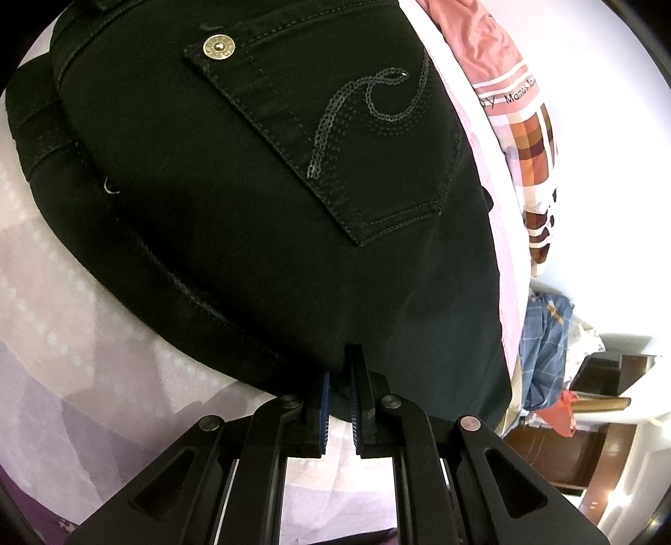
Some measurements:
### i need the depth for the checked cloth at 532,146
Give it in inches. Roughly is fine. Digits only.
15

### How much distance separates the camera from point 320,232? Give it in inches. Roughly is fine. Digits only.
4

### What is the range offset of point 346,239 behind the sequin swirl at 340,99? Give it in inches. Roughly is fine. Digits only.
1

### Quick one: depth of point 186,377? Give it in inches. Roughly is fine. Digits only.
3

### is point 224,289 further away than 1 in from cam
Reply YES or NO.
YES

### Tell me whether point 466,178 is closer to the camera than point 381,195. Reply YES or NO.
NO

